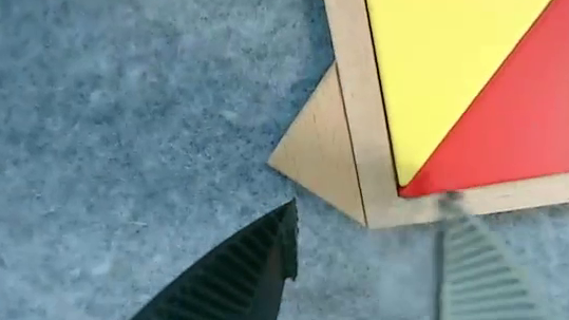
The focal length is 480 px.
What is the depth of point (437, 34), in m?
0.118
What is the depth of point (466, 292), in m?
0.090
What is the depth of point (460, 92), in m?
0.122
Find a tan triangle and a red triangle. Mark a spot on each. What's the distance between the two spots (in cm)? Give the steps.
Tan triangle: at (313, 154), depth ≈ 13.4 cm
Red triangle: at (563, 107), depth ≈ 12.0 cm
Difference across the image ≈ 6.4 cm
Depth difference = 13.4 - 12.0 = 1.4 cm
Distance = sqrt(difference across the image^2 + depth difference^2) = sqrt(6.4^2 + 1.4^2) = 6.6 cm
